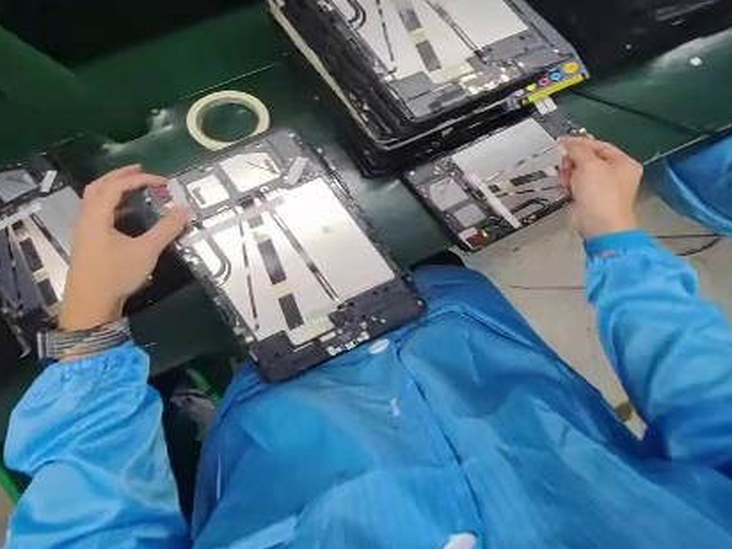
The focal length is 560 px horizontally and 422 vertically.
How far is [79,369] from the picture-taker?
0.430 metres

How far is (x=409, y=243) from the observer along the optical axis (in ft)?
2.395

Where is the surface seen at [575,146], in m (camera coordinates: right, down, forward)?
(0.209, -0.163, 0.534)

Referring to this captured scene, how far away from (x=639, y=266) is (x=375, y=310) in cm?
22.1

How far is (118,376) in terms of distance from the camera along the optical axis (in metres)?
0.441

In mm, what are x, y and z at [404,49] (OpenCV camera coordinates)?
(32, -232, 402)

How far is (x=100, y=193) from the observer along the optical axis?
1.470 ft

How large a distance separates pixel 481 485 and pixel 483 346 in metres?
0.235

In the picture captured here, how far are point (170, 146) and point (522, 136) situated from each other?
44.8 cm

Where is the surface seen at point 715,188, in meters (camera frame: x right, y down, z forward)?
(0.601, -0.191, 0.955)

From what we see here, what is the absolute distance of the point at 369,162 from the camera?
25.18 inches

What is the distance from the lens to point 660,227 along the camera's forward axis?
1.454 metres

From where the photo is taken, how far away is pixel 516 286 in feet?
4.916

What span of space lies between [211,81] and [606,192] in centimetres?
50.4

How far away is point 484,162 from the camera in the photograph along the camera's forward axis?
0.679m

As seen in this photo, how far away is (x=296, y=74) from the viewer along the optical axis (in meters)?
0.647
